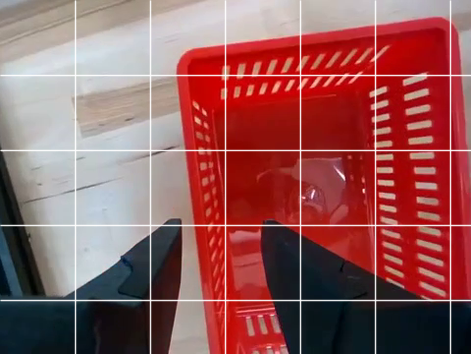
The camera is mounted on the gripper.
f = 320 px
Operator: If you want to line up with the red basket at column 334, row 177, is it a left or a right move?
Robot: Right.
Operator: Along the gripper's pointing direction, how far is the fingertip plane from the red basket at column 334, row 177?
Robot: Approx. 8.2 cm.
